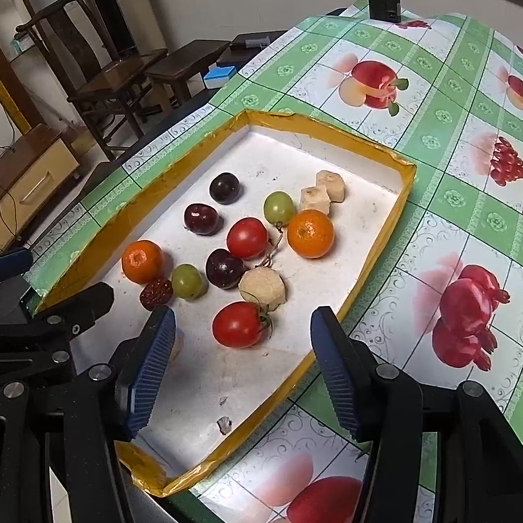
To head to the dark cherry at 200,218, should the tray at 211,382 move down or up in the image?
Up
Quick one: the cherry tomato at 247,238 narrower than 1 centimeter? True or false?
False
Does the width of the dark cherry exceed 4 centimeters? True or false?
False
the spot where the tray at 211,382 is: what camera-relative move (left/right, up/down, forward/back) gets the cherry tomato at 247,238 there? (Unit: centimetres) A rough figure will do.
Left by 3 centimeters, down by 10 centimeters, back by 3 centimeters
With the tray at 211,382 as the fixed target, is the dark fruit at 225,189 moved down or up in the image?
Down
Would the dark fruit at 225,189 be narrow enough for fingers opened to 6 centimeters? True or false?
True
